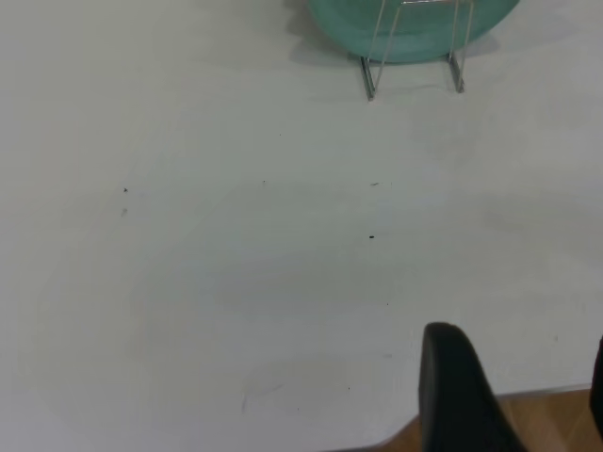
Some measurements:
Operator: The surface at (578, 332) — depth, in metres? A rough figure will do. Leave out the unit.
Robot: 0.43
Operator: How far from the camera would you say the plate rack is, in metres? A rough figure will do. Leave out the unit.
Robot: 0.54
